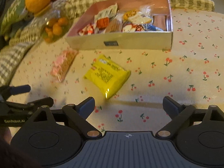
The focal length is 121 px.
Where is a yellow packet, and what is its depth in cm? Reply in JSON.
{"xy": [107, 75], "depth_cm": 20.0}
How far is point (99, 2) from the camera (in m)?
0.371
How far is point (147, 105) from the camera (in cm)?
17.8
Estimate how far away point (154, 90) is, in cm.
19.0
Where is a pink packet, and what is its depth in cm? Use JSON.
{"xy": [63, 65], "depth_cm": 25.0}
